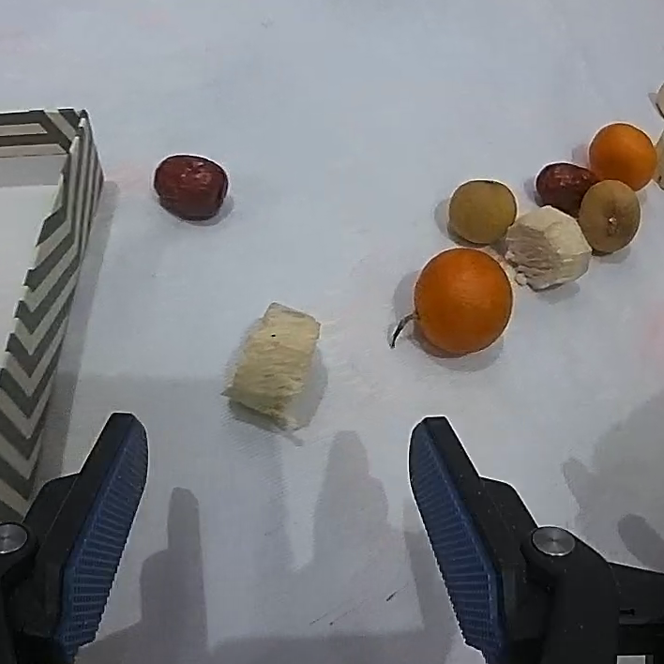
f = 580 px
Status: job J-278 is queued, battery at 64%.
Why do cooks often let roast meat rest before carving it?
Resting helps the meat hold on to more of its juices when it is cut.
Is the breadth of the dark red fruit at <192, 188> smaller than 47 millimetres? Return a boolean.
True
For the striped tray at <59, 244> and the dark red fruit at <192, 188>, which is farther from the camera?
dark red fruit
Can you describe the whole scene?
Several fruits and a few pale, rough-textured pieces are spread over a white surface, with orange, brown and dark red items grouped toward the right. Part of a box with a zigzag pattern shows at the left edge. Two black gripper fingers with blue ridged pads reach in from the bottom.
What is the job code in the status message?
J-278
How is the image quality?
A little soft and grainy.
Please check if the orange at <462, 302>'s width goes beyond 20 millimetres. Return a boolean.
True
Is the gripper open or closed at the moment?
It is open.
